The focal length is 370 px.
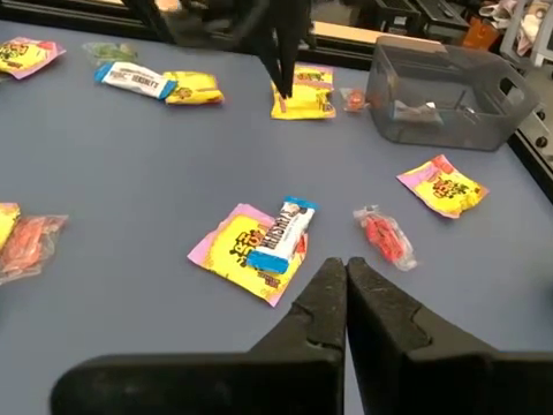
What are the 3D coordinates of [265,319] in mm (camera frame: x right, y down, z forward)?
(-7, 82, 274)

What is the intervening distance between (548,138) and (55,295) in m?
2.797

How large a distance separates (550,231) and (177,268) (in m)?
0.386

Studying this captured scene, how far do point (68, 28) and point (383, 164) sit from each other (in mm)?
469

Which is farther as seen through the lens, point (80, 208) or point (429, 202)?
point (429, 202)

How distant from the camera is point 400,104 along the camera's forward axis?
1.424 feet

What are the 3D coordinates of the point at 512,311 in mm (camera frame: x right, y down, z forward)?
(203, 90, 303)

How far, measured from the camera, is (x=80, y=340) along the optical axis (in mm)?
249

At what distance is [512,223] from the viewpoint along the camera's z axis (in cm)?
38.3

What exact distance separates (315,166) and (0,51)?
15.06 inches

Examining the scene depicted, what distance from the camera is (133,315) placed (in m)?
0.265

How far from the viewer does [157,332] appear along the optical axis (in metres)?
0.258

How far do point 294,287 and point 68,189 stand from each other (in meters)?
0.213

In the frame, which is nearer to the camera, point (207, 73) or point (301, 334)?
point (301, 334)

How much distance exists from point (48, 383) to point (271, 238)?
6.73 inches

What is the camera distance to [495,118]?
0.440 meters

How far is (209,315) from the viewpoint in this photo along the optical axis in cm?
27.1

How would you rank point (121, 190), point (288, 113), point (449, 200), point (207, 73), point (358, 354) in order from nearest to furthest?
point (358, 354), point (121, 190), point (449, 200), point (288, 113), point (207, 73)

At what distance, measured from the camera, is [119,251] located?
0.299 meters

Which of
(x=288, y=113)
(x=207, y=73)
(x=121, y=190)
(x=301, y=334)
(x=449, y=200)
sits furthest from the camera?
(x=207, y=73)

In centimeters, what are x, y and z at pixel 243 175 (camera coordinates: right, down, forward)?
(-3.2, -3.2, 37.9)

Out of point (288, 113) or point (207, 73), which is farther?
point (207, 73)

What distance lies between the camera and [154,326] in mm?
261
